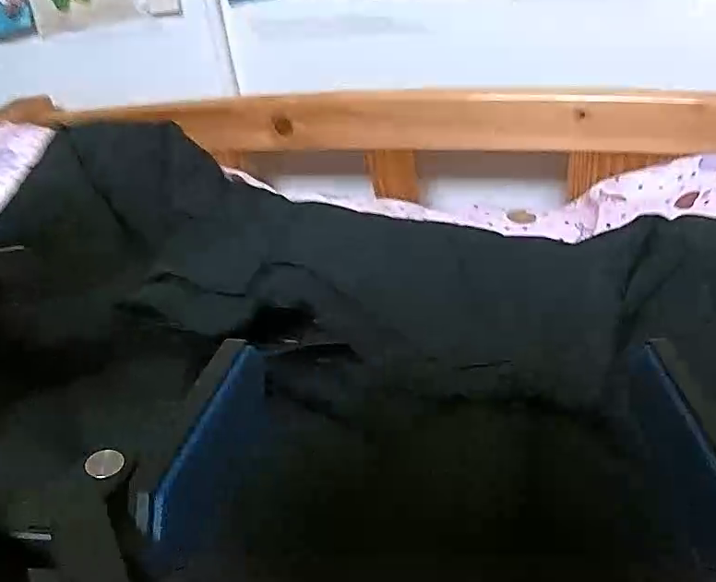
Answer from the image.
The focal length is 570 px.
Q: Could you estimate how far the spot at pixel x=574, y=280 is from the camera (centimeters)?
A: 25.3
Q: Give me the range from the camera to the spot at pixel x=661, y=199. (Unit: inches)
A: 12.7
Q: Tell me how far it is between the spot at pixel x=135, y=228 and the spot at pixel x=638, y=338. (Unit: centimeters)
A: 27.8
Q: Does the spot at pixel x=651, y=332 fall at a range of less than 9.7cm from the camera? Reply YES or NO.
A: NO
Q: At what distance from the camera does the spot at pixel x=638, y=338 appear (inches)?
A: 8.6
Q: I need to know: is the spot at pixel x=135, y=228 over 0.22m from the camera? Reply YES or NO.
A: YES
